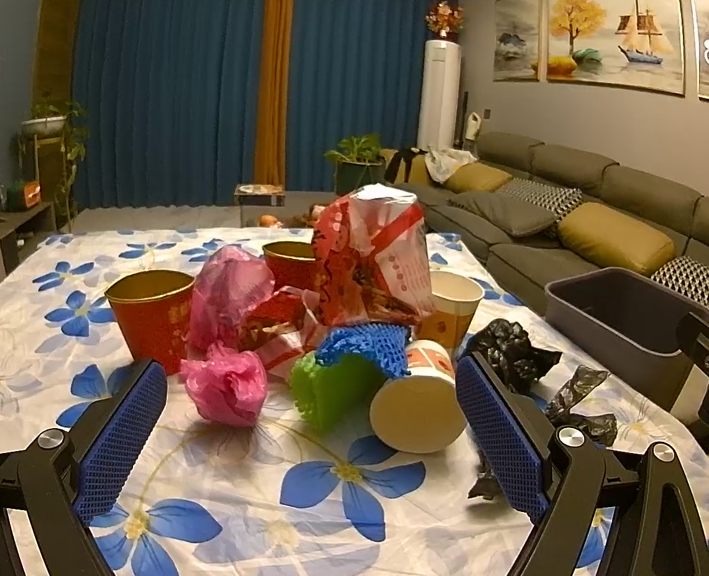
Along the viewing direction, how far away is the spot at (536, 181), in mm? 2254
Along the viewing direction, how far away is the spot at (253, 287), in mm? 349
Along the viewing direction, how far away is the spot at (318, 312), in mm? 323
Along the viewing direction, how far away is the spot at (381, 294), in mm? 335
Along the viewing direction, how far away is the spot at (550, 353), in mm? 327
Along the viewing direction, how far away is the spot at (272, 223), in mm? 1297
